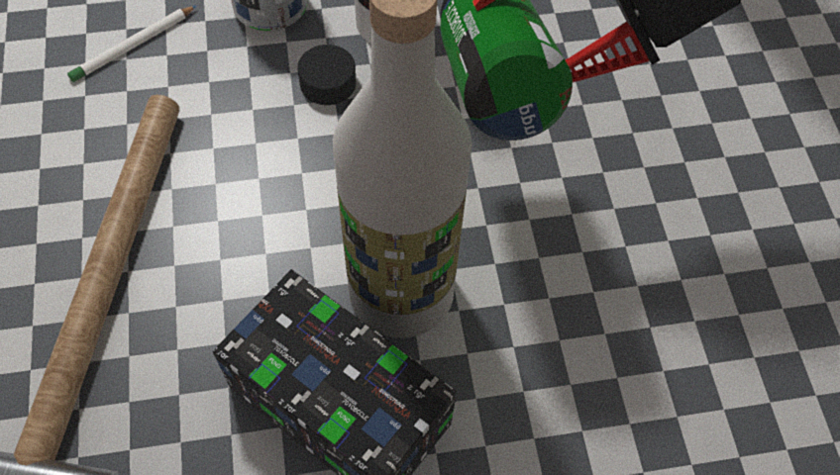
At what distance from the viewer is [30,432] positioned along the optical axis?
1.906ft

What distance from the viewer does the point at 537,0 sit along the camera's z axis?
0.800m

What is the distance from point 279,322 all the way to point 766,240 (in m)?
0.370

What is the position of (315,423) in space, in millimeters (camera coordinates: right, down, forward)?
(-62, 110, 544)

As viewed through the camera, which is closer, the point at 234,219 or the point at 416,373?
the point at 416,373

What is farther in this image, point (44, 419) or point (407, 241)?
point (44, 419)

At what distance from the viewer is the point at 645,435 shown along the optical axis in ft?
2.016

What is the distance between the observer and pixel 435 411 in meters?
0.549

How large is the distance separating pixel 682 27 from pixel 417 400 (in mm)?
276

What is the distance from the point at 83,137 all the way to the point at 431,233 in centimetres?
34.6

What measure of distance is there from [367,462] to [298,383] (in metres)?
0.065

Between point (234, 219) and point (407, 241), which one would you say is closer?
point (407, 241)

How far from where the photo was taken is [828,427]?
2.034 ft

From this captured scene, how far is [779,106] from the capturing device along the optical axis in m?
0.750

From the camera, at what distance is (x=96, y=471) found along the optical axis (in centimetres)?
57.3

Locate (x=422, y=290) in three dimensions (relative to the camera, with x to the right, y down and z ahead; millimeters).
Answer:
(2, 34, 582)

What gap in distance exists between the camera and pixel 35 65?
2.475ft
